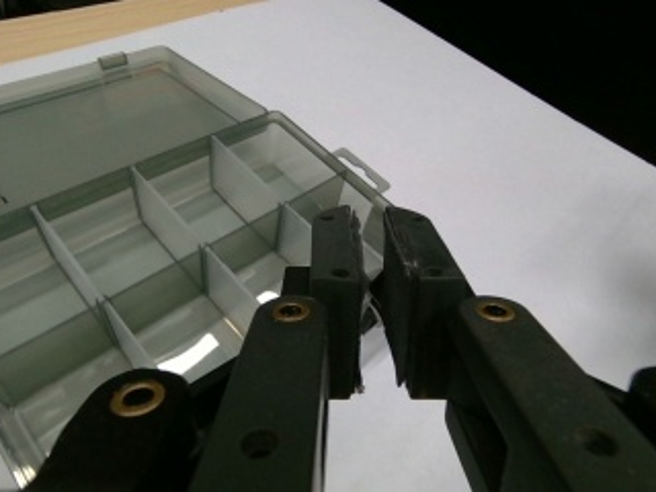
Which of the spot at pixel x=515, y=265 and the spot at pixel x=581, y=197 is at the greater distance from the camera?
The spot at pixel x=581, y=197

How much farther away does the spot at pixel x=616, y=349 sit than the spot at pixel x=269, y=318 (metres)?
0.192 m

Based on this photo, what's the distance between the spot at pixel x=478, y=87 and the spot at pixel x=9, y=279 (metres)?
0.410 m

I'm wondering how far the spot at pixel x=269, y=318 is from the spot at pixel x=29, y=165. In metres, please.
0.259 m

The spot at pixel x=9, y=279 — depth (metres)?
0.221 m

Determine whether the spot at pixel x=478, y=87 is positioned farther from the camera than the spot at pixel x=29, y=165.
Yes

